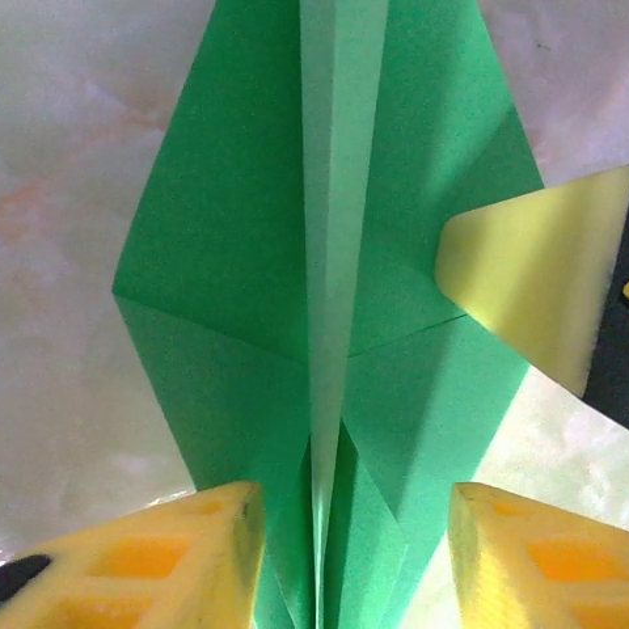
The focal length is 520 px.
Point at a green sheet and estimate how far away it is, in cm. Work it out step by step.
Position in the image: (287, 315)
Opposite edges: (116, 293), (471, 322)
Apparent size = sqrt((471 - 116)^2 + (322 - 293)^2) = 356 px
Physical size ≈ 7.1 cm
Depth = focal length * physical size / apparent size = 520 * 7.1 / 356 = 10.4 cm
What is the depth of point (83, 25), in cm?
8.6
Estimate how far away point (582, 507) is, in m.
0.170
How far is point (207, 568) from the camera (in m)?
0.063
